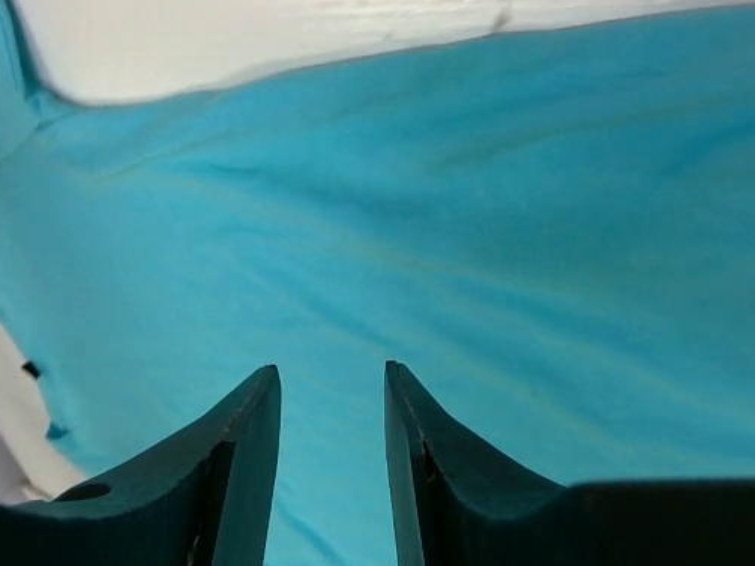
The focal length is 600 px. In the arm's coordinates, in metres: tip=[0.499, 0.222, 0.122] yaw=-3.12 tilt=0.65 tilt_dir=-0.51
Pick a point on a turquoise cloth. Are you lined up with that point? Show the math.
Turquoise cloth: at (568, 221)
Going straight down, the gripper lands at: (471, 242)
Error right in the picture ≈ 0.031 m
Error up in the picture ≈ 0.016 m
Picture right, in the arm's axes = (cos(yaw), sin(yaw)) = (cos(-3.12), sin(-3.12)) = (-1.000, -0.022)
Picture up, in the arm's axes = (-sin(yaw), cos(yaw)) = (0.022, -1.000)
Move = error right · picture right + error up · picture up = 0.031 · (-1.000, -0.022) + 0.016 · (0.022, -1.000) = (-0.031, -0.017) m
New position = tip + move = (0.499, 0.222) + (-0.031, -0.017) = (0.468, 0.205) m
Length of the move = √((-0.031)² + (-0.017)²) = 0.035 m
Lined up (within 0.02 m)? 0.035 ≥ 0.02, so no
